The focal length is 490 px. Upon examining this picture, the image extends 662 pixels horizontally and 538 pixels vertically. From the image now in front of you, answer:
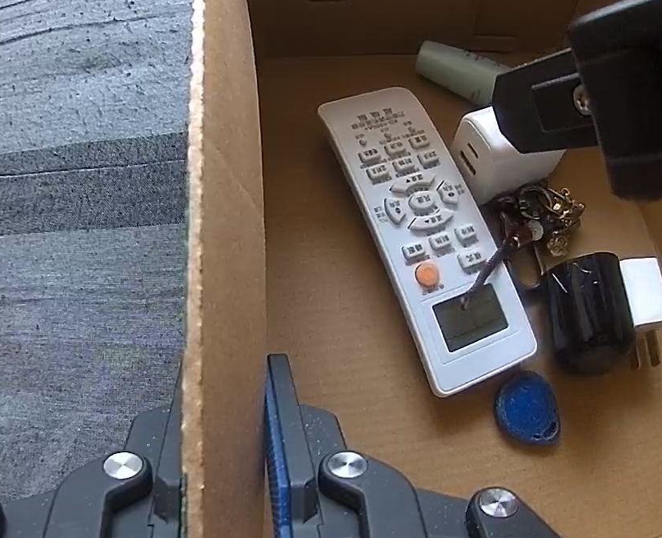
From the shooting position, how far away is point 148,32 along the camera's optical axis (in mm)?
262

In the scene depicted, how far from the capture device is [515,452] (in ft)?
0.58

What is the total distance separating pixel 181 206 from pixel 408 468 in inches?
5.79

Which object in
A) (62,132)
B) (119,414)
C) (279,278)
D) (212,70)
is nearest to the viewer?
(212,70)

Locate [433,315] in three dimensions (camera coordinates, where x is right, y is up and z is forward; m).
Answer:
(0.038, -0.017, 0.181)

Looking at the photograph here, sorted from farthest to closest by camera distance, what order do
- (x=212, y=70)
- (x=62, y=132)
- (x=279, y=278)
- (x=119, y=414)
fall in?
(x=62, y=132) > (x=279, y=278) > (x=119, y=414) > (x=212, y=70)

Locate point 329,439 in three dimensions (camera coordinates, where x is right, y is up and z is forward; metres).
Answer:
(0.001, -0.033, 0.092)

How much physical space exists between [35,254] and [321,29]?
7.27 inches

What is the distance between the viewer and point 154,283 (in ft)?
0.65

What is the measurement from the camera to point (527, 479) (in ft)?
0.57

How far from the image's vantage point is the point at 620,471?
175 millimetres

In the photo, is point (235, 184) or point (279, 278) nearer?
point (235, 184)

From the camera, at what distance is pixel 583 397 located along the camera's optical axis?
0.613 ft

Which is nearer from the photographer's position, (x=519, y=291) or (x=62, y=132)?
(x=519, y=291)

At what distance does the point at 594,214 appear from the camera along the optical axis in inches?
8.79

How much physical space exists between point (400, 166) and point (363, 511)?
0.490ft

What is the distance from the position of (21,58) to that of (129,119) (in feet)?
0.37

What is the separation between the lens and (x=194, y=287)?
78 mm

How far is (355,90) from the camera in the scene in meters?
0.24

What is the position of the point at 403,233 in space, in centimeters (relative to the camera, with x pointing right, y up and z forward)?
(2.8, 1.3, 19.0)

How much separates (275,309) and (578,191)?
16.3cm

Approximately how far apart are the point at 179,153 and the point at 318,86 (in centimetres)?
8.0

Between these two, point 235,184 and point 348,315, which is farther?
point 348,315
